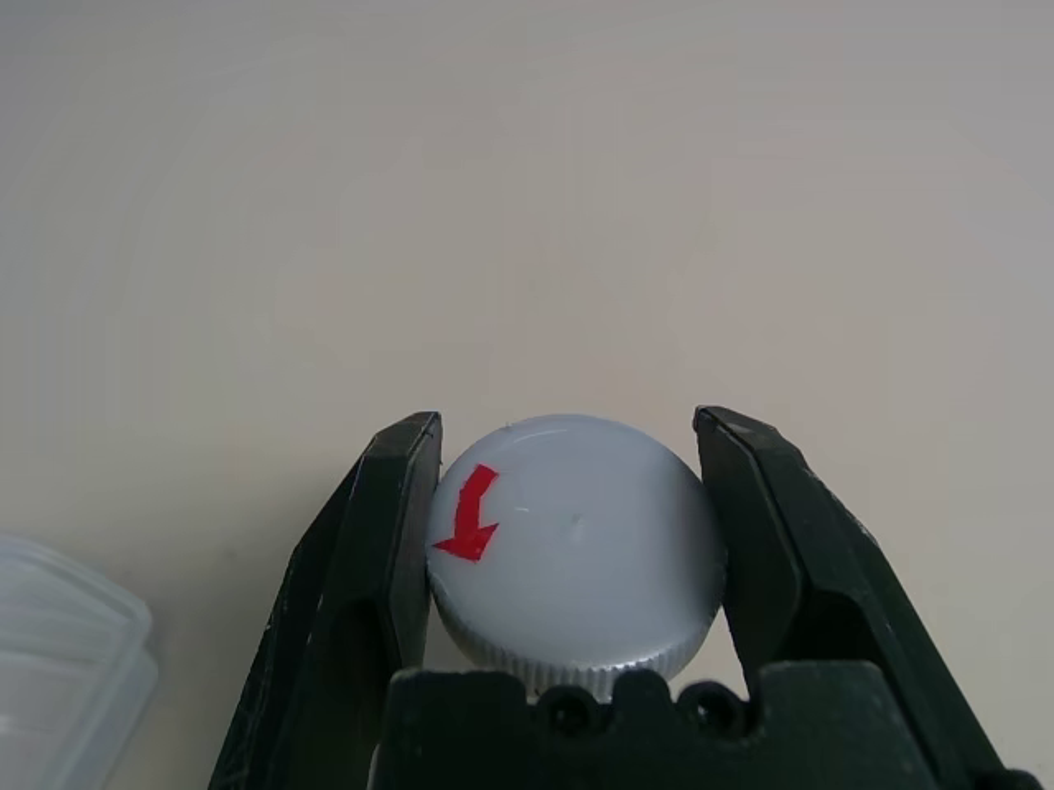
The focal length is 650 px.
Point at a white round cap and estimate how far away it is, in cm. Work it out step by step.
Pixel: (577, 550)
Endpoints: (429, 540), (724, 569)
Span in pixels = sqrt((724 - 429)^2 + (569 - 540)^2) = 296 px
True span: about 4.7 cm
Depth = focal length * true span / span in pixels = 650 * 4.7 / 296 = 10.3 cm
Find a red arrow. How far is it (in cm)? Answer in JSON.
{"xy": [470, 539], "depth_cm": 10.3}
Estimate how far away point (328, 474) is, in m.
0.192
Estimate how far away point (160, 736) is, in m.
0.145
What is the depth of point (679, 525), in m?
0.106
